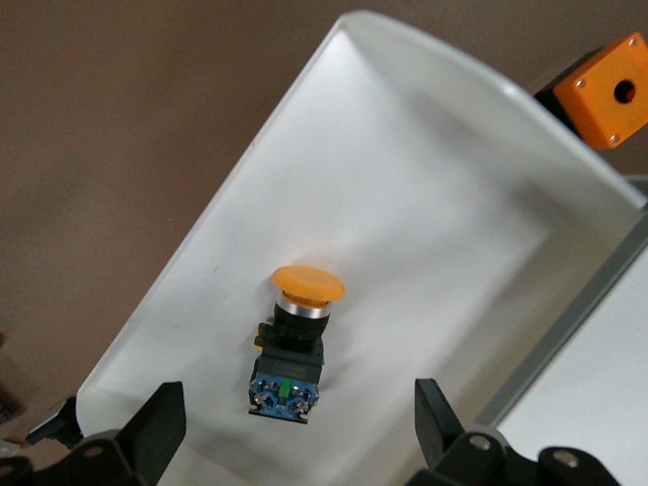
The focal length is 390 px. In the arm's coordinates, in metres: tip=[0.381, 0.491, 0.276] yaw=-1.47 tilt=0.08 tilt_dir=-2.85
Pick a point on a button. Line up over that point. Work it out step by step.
Button: pixel (295, 339)
Going straight down, the gripper lands at: (303, 346)
Offset right in the image ≈ -0.004 m
Offset up in the image ≈ 0.003 m
Image right, in the arm's axes = (cos(yaw), sin(yaw)) = (cos(-1.47), sin(-1.47)) = (0.101, -0.995)
Image up, in the arm's axes = (-sin(yaw), cos(yaw)) = (0.995, 0.101)
Move = offset right × image right + offset up × image up = -0.004 × (0.101, -0.995) + 0.003 × (0.995, 0.101) = (0.003, 0.004) m
New position = tip + move = (0.381, 0.491) + (0.003, 0.004) = (0.384, 0.495) m
Length of the move = √(0.003² + 0.004²) = 0.005 m
Lined up before the move (within 0.02 m)? 0.005 < 0.02, so yes
